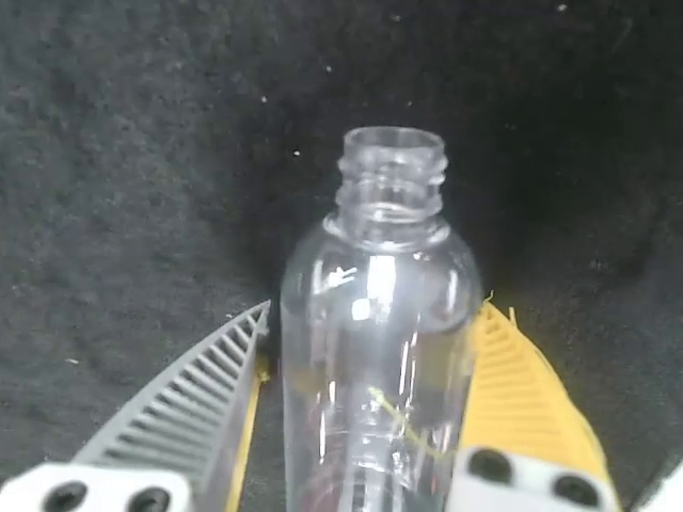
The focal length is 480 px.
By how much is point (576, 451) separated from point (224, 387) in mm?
66

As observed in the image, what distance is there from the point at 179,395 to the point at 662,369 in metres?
0.134

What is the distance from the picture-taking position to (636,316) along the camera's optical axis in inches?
5.23

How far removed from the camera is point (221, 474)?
0.282 ft

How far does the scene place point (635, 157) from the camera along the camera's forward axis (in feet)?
0.375

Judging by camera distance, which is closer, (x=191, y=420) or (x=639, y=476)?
(x=191, y=420)

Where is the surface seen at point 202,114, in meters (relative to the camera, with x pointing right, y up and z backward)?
(-0.029, 0.031, -0.110)

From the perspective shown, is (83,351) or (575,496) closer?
(575,496)

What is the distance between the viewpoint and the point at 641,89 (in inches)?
4.24

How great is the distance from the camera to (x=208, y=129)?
4.39 inches

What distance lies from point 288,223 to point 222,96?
0.109 feet

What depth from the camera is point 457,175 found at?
0.380 ft

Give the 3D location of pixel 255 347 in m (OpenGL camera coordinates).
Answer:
(-0.017, -0.023, -0.113)

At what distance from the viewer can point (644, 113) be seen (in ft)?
0.361

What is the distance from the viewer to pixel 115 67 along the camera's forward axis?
0.106 m

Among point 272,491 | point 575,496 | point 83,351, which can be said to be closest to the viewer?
point 575,496

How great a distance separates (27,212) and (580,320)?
146mm

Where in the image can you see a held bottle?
[379, 268]
